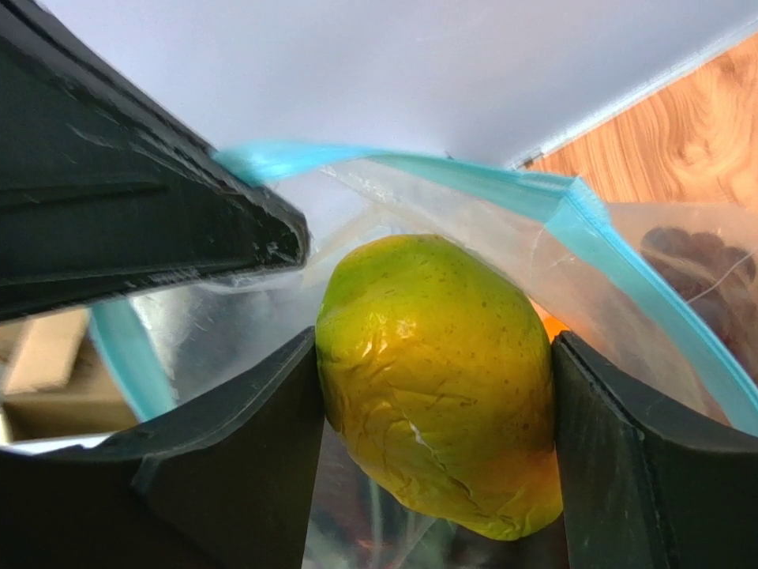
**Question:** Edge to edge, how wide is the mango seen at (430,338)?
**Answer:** 0.057 m.

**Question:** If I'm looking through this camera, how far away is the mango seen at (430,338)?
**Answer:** 0.116 m.

